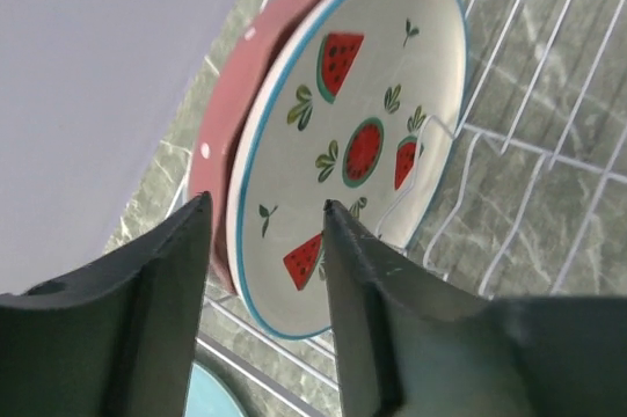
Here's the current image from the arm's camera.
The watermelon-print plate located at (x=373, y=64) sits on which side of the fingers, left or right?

right

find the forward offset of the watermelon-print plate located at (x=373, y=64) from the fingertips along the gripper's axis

0.102 metres

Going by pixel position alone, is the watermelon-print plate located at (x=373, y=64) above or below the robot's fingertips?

above

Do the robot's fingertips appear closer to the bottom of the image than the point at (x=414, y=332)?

no

